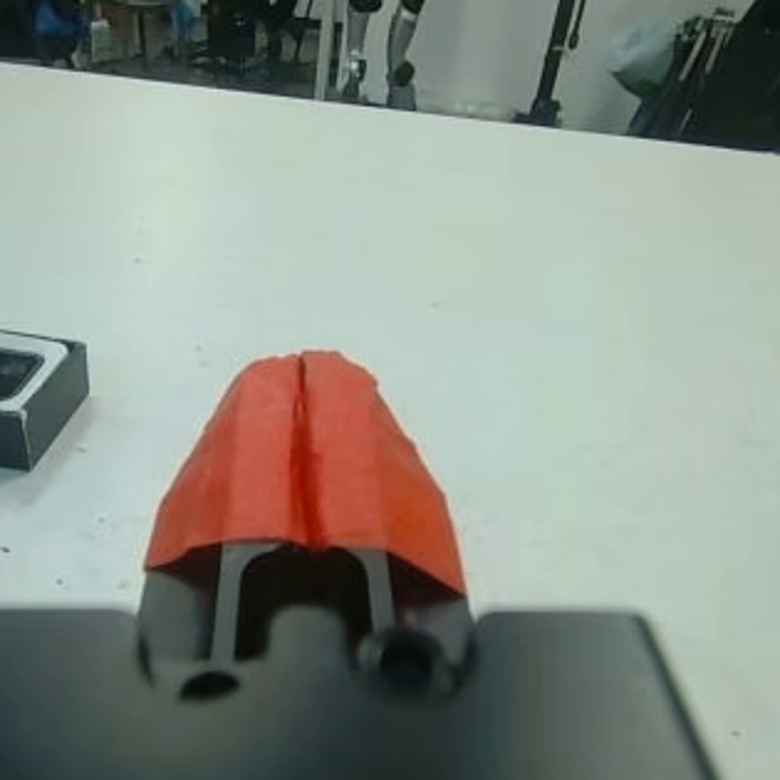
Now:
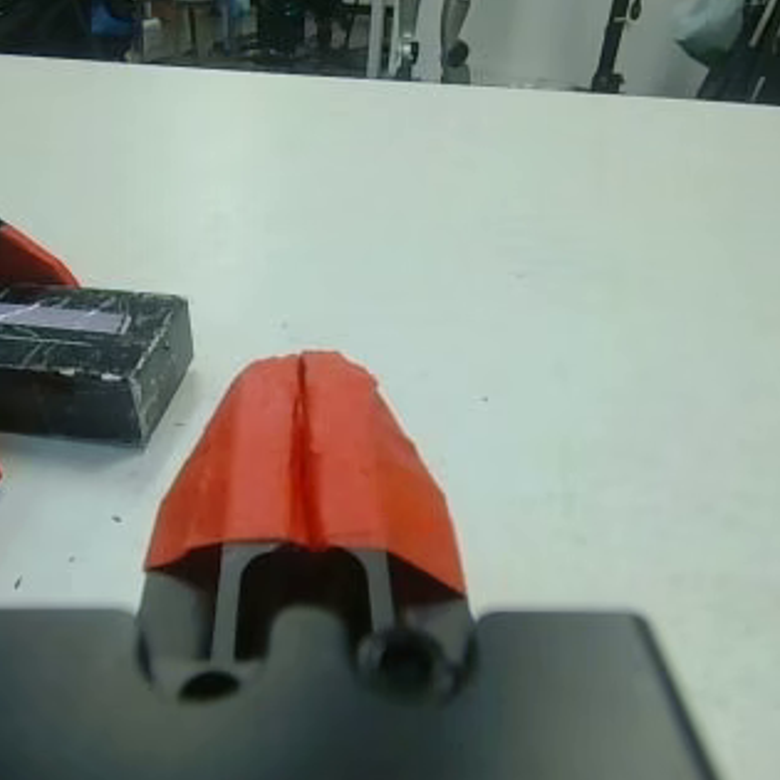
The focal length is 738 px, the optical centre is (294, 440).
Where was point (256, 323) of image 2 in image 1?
[170, 345]
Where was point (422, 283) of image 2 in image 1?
[339, 309]
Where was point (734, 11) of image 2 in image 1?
[665, 45]
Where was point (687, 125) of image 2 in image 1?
[606, 159]
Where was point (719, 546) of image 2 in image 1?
[603, 579]
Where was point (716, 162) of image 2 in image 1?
[631, 197]
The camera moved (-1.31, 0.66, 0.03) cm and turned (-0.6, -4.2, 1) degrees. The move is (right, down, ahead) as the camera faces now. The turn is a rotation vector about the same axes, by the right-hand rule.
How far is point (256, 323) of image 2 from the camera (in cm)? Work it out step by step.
Match in image 1: (170, 345)
Lens distortion: small
With the camera's turn undone = (170, 345) rotated by (0.6, 4.2, -1) degrees = (223, 340)
Parallax in x = 223 - 256 = -33 px
Pixels from centre = 223 - 294 = -71 px
Depth = (focal length * move right - pixels from centre * move ahead) / parallax = (738 * (-1.31) - (-71) * 0.03) / (-33) = (-966.78 - (-2.13)) / (-33) = -964.65 / (-33) = 29.2 cm
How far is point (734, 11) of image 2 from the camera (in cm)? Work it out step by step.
Match in image 1: (665, 45)
Lens distortion: small
With the camera's turn undone = (665, 45) rotated by (0.6, 4.2, -1) degrees = (730, 11)
Parallax in x = 730 - 734 = -4 px, too small to triangulate
Depth: about 234.5 cm
